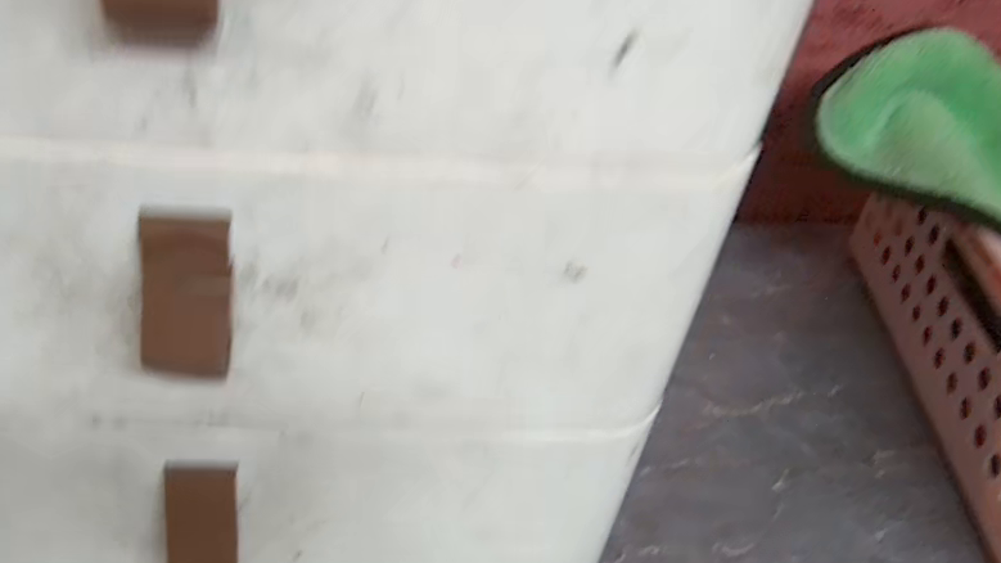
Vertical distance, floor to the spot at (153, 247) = 134 mm.
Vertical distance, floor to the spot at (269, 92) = 167 mm.
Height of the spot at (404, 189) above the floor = 147 mm.
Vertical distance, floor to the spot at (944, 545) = 0 mm.
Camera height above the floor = 246 mm.
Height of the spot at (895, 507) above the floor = 0 mm.
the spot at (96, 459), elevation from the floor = 65 mm.
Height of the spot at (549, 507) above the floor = 46 mm.
